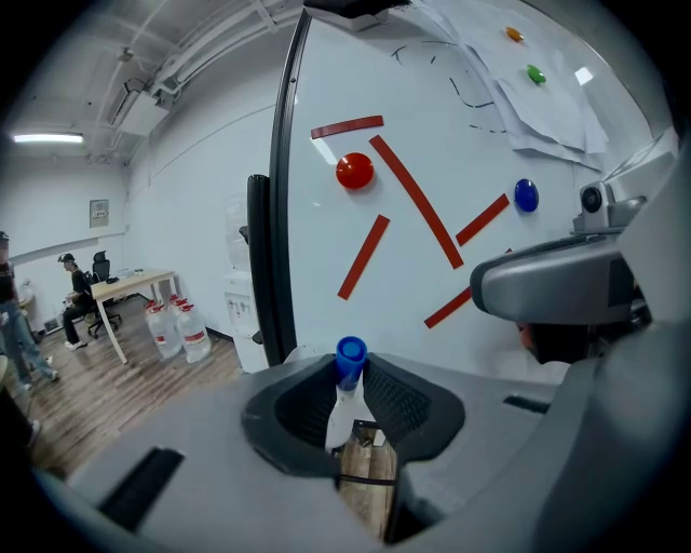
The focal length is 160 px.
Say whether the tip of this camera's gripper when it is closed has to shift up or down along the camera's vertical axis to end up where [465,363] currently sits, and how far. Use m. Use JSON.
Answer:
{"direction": "down", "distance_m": 0.042}

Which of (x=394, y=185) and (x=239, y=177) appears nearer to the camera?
(x=394, y=185)

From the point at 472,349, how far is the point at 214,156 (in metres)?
2.006

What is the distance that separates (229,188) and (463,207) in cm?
158.6

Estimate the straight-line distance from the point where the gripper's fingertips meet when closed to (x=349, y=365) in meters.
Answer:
0.021

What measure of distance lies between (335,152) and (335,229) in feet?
0.220

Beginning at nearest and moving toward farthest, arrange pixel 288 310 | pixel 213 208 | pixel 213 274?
pixel 288 310 → pixel 213 208 → pixel 213 274

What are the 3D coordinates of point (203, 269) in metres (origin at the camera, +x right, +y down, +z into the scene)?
(-1.452, -0.053, 1.346)

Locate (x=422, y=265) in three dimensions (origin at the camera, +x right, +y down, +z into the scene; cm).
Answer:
(6.3, -0.8, 12.8)

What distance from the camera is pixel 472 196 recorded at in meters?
0.106

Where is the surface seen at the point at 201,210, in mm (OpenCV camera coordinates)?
(-1395, -623, 1201)

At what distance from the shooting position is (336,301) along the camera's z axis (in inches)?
5.97

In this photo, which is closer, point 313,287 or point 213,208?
point 313,287

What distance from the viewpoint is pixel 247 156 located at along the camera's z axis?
3.261 ft

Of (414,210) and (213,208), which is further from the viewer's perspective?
(213,208)

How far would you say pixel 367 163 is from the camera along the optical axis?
11.1 centimetres

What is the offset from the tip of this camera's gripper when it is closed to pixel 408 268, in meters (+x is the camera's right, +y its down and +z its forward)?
(0.044, -0.059, 0.021)

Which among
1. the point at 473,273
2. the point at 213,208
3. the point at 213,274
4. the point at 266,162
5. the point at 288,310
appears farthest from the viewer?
the point at 213,274

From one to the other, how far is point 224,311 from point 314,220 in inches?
70.93

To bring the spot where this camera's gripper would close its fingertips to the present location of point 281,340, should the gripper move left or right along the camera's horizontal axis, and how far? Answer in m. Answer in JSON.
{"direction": "left", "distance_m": 0.084}

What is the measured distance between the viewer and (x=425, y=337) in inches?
5.59

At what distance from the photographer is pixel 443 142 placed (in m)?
0.100

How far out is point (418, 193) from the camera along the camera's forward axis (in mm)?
115

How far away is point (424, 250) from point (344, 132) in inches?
4.77

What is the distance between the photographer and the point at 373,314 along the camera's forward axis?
147 mm

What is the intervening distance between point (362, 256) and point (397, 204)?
5.1 centimetres

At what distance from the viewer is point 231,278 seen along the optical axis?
91.5 cm
